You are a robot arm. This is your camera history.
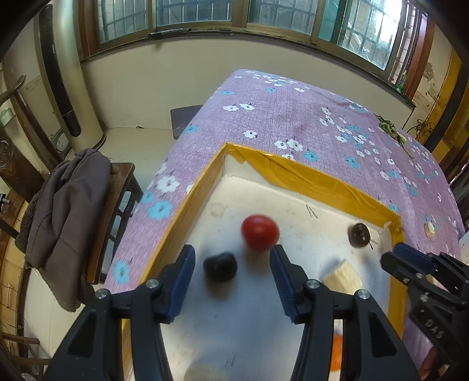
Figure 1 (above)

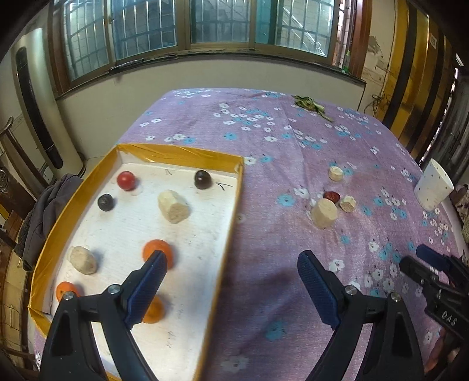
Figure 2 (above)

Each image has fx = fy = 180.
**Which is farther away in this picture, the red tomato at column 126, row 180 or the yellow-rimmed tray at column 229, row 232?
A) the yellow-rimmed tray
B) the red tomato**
B)

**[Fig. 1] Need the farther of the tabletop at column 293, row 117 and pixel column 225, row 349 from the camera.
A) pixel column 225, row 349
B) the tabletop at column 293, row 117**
B)

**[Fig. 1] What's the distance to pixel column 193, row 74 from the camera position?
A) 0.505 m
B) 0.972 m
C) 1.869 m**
B)

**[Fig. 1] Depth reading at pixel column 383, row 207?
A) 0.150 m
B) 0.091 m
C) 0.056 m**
A)

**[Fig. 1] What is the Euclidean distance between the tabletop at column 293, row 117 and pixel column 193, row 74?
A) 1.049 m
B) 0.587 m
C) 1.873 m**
A)

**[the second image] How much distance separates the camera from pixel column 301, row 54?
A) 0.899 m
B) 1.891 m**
A)

